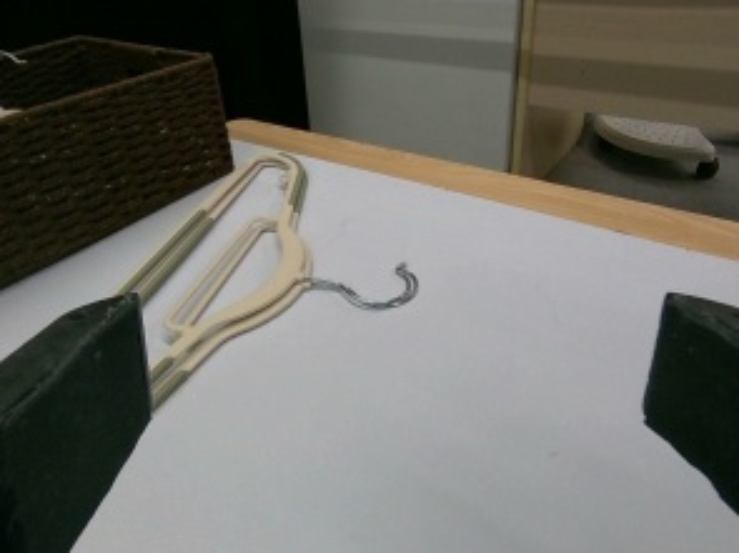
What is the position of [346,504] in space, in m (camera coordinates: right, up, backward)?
(-0.011, -0.109, -0.258)

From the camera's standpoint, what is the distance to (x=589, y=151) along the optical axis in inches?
78.01

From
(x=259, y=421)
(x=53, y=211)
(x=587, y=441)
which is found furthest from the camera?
(x=53, y=211)

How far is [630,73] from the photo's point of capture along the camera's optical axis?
134.4 centimetres

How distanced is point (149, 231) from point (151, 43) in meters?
1.034

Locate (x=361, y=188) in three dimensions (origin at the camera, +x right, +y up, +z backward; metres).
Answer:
(-0.008, 0.084, -0.525)

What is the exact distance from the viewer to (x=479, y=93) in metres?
1.541

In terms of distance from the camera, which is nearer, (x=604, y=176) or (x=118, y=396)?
(x=118, y=396)

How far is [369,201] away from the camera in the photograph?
0.505 m

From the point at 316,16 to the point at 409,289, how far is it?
148.6 centimetres

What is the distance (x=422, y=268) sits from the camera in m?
0.410

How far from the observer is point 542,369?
0.320 metres

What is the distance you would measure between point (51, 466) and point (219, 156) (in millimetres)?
531

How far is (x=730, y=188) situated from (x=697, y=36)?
0.656 metres

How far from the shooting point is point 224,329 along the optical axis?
14.49 inches

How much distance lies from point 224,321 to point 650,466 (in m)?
0.263

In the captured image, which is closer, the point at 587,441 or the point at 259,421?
the point at 587,441

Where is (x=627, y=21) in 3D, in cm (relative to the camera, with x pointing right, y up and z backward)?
(60.0, 59.6, -128.9)

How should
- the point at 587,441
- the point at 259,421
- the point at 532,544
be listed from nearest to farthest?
1. the point at 532,544
2. the point at 587,441
3. the point at 259,421

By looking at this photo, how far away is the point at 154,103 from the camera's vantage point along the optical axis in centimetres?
48.3

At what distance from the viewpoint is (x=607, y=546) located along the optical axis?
0.769 feet

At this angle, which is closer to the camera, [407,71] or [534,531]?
[534,531]

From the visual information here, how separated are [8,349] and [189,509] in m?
0.205
